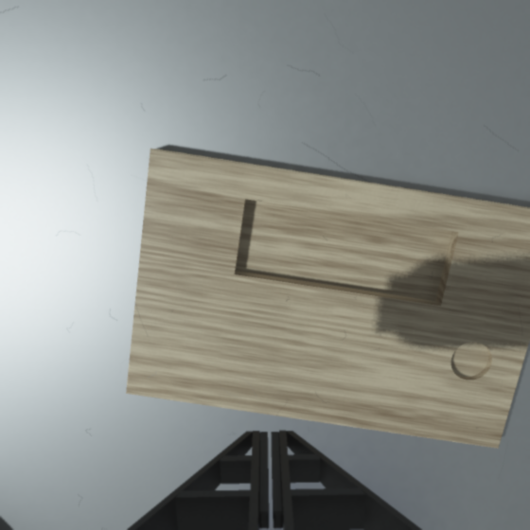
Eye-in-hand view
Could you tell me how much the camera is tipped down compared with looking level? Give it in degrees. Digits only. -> 77
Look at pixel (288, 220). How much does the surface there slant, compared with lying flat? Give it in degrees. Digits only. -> 0
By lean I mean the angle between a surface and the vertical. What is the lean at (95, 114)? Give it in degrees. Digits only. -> 90
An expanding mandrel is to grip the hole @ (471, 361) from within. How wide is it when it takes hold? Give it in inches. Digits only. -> 0.7
